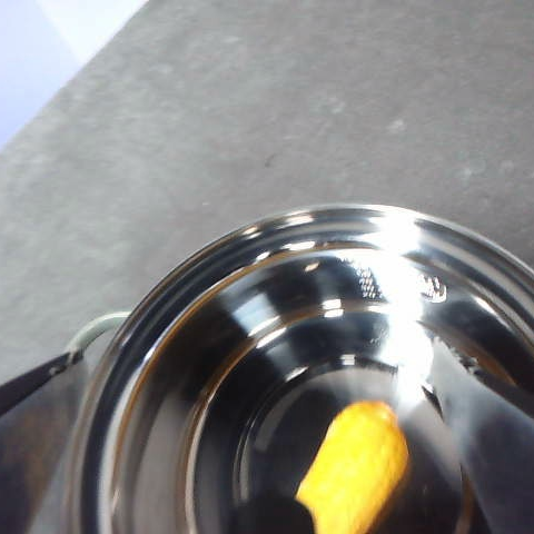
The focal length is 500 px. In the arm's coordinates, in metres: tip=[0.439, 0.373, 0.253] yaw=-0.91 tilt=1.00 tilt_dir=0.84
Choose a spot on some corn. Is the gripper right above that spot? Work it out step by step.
Corn: pixel (354, 467)
Going straight down, the gripper lands at: (337, 474)
Gap right in the picture ≈ 0.008 m
Gap up in the picture ≈ 0.002 m
Picture right, in the arm's axes = (cos(yaw), sin(yaw)) = (cos(-0.91), sin(-0.91)) = (0.614, -0.790)
Picture up, in the arm's axes = (-sin(yaw), cos(yaw)) = (0.790, 0.614)
Move = gap right × picture right + gap up × picture up = 0.008 × (0.614, -0.790) + 0.002 × (0.790, 0.614) = (0.006, -0.005) m
Goal = tip + move = (0.439, 0.373) + (0.006, -0.005) = (0.445, 0.368) m
Distance to move = √(0.006² + (-0.005)²) = 0.008 m
Lined up (within 0.02 m)? 0.008 < 0.02, so yes
